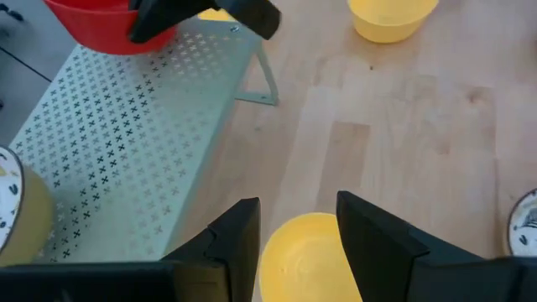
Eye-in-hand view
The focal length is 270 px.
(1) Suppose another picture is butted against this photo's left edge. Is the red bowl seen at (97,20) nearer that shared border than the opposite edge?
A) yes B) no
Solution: A) yes
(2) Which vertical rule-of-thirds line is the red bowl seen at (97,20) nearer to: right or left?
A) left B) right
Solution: A) left
